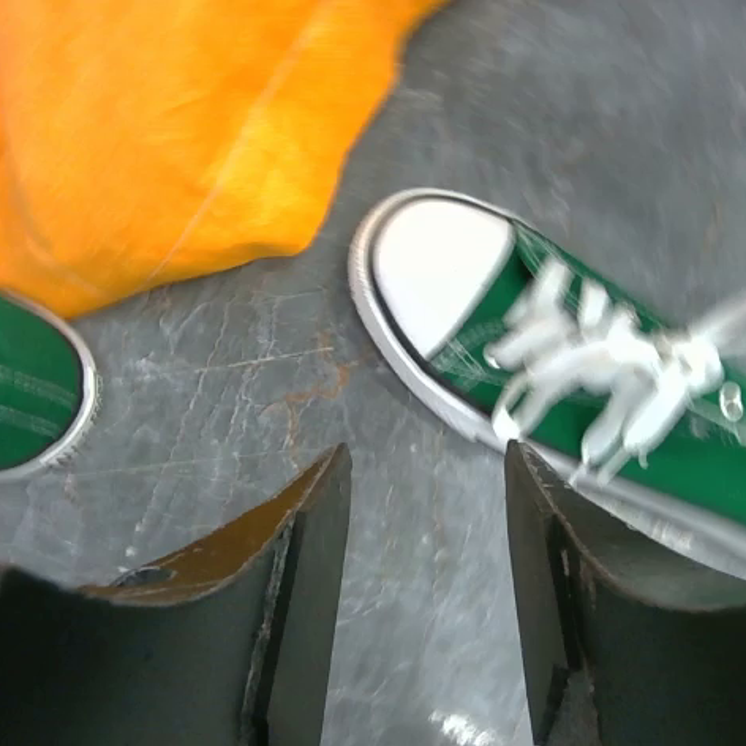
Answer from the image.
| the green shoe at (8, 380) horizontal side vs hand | left |
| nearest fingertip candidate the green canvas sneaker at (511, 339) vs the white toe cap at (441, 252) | the green canvas sneaker |
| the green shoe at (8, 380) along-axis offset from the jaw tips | 1.8 in |
